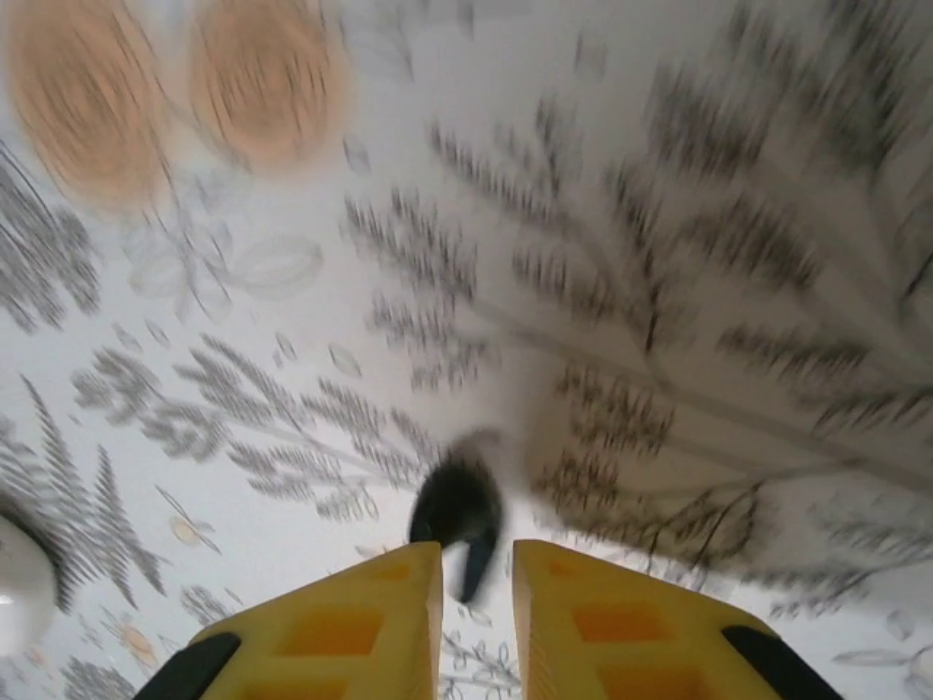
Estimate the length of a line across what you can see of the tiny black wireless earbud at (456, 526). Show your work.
Actual span ≈ 1.7 cm
Opposite edges: (413, 512), (497, 540)
Apparent span = √((497 − 413)² + (540 − 512)²) = 89 px
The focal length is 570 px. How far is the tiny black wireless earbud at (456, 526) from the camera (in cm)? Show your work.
Distance = focal length × actual span ÷ apparent span = 570 × 1.7 ÷ 89 = 10.9 cm
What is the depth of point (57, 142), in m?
0.112
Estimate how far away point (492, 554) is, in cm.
10.9
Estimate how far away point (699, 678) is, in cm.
5.7
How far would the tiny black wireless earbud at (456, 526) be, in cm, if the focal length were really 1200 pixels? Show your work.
Distance = focal length × actual span ÷ apparent span = 1200 × 1.7 ÷ 89 = 22.9 cm
